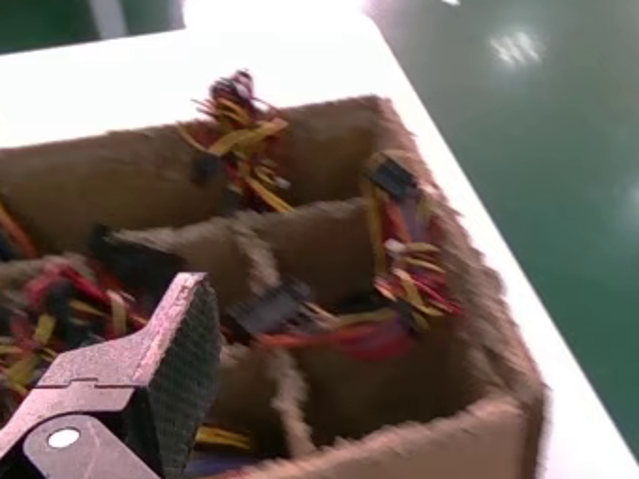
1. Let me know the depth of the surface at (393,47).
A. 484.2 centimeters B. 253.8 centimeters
B
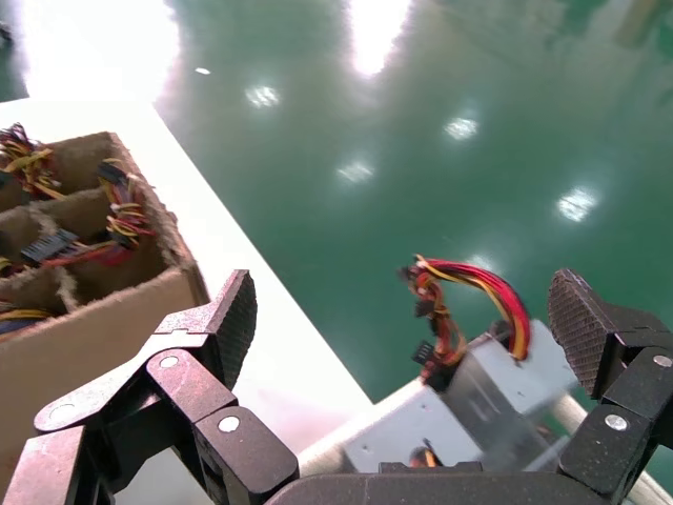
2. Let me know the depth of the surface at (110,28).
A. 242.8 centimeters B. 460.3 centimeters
A
